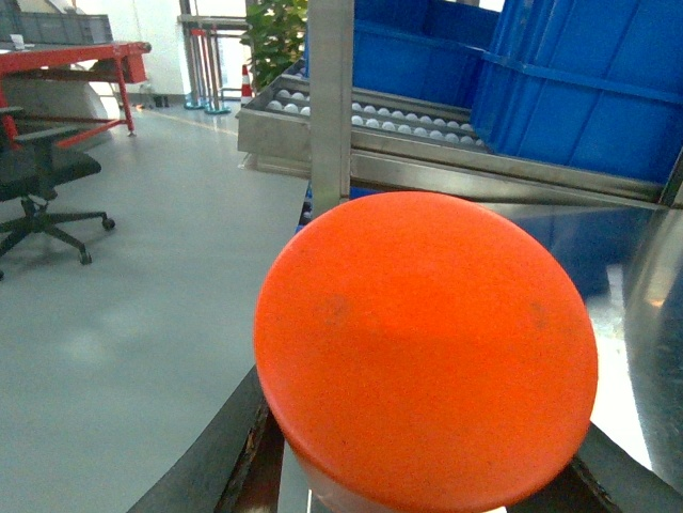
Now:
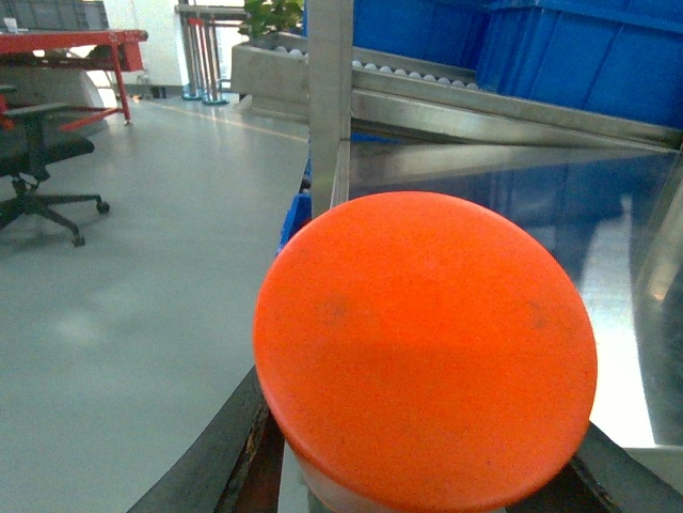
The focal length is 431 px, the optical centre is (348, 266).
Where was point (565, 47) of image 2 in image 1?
[550, 109]
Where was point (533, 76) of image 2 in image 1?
[521, 134]
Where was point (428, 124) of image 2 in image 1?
[422, 183]
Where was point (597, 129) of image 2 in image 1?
[581, 185]
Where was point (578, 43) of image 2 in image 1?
[563, 105]
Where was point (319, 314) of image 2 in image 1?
moved
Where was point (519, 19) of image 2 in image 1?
[508, 77]
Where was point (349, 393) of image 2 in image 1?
moved
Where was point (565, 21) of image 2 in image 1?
[550, 87]
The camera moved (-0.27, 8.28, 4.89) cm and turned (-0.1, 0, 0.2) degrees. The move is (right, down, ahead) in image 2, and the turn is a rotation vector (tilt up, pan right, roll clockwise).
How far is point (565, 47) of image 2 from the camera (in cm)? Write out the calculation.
Same point in image 1: (550, 109)
Lens distortion: small
Corrected for the turn = (550, 109) rotated by (0.1, 0, -0.2) degrees = (550, 107)
Parallax in y = 107 - 47 = 60 px
Pixels from centre = 107 - 266 = -159 px
Depth = (focal length * move down - pixels from centre * move ahead) / parallax = (431 * 8.28 - (-159) * 4.89) / 60 = (3568.68 - (-777.51)) / 60 = 4346.19 / 60 = 72.4 cm
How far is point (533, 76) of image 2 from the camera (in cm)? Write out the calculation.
Same point in image 1: (521, 134)
Lens distortion: small
Corrected for the turn = (521, 134) rotated by (0.1, 0, -0.2) degrees = (521, 133)
Parallax in y = 133 - 76 = 57 px
Pixels from centre = 133 - 266 = -133 px
Depth = (focal length * move down - pixels from centre * move ahead) / parallax = (431 * 8.28 - (-133) * 4.89) / 57 = (3568.68 - (-650.37)) / 57 = 4219.05 / 57 = 74.0 cm
